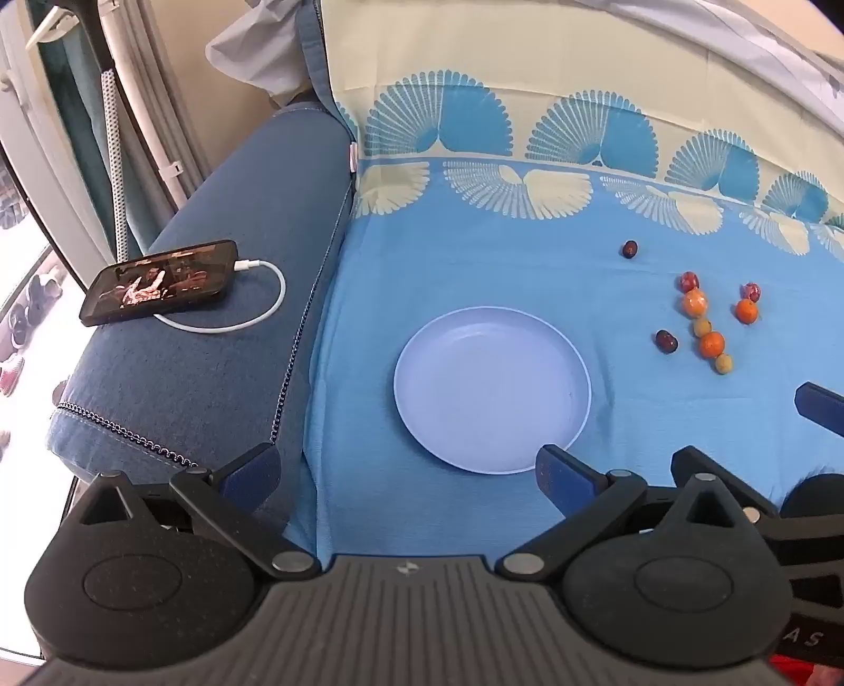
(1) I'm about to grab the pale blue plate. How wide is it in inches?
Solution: 7.8 in
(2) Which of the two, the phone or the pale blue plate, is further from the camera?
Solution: the pale blue plate
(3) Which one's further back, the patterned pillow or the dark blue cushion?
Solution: the patterned pillow
